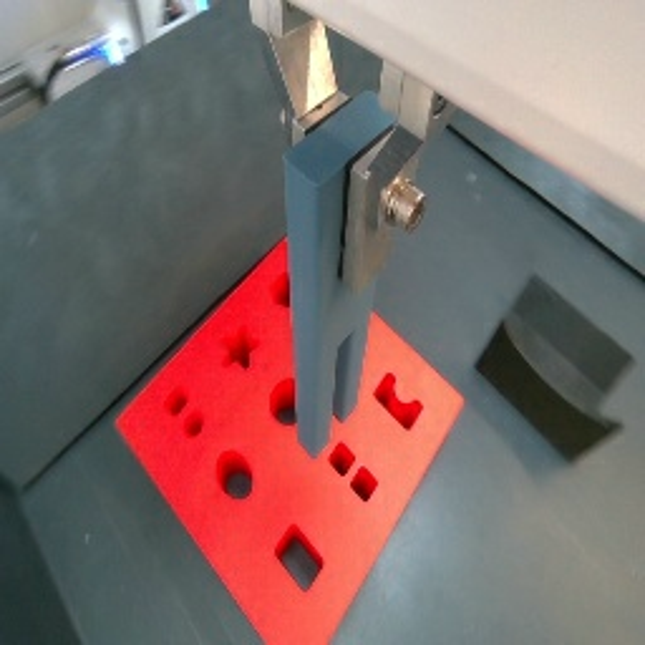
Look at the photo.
Depth to point <298, 129>, please. Tell me briefly.
Answer:
12.6 centimetres from the camera.
Range to point <175, 555>? Tell me briefly.
Answer:
I'd say 35.8 centimetres.
What is the distance between point <298, 129> and point <321, 540>, measured point to point? Tell me briefly.
Answer:
I'd say 26.2 centimetres.
Which has the lower depth value, point <565, 542> or point <283, 200>? Tell me briefly.
Answer:
Point <565, 542> is closer.
Along the camera's viewing axis, how much farther is point <424, 167> than point <321, 540>? Tell me briefly.
Answer:
It's 24.3 centimetres farther away.
Tell me how far it is between point <283, 200> and point <565, 542>. Tell me briefly.
Answer:
Somewhere around 40.7 centimetres.
